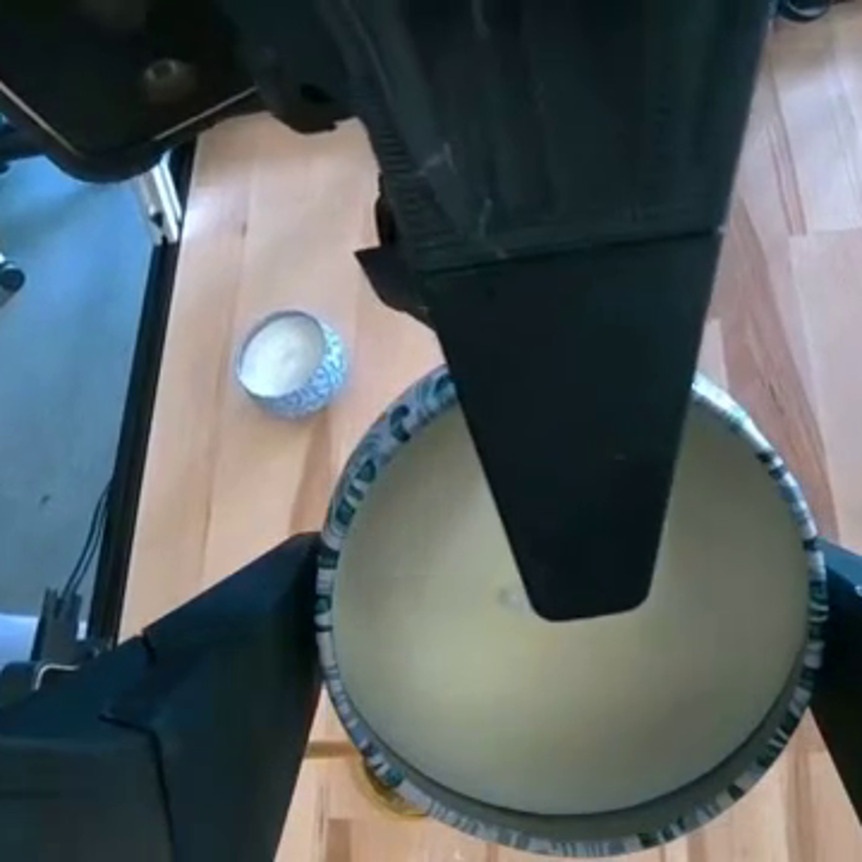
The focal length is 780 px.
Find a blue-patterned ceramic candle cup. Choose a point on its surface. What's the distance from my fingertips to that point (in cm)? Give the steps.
Where the fingertips would meet: pixel (571, 564), depth ≈ 10.9 cm
Blue-patterned ceramic candle cup: pixel (432, 659), depth ≈ 9.5 cm
Ahead = object depth − fingertip depth = 9.5 − 10.9 = -1.4 cm
Right of the fingertips ≈ -1.8 cm
Down from the fingertips ≈ 0.9 cm
Straight-line distance = √(ahead² + right² + down²) = √((-1.4)² + (-1.8)² + 0.9²) = 2.5 cm
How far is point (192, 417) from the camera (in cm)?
50.2
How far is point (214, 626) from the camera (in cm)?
7.5
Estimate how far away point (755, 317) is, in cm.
44.2
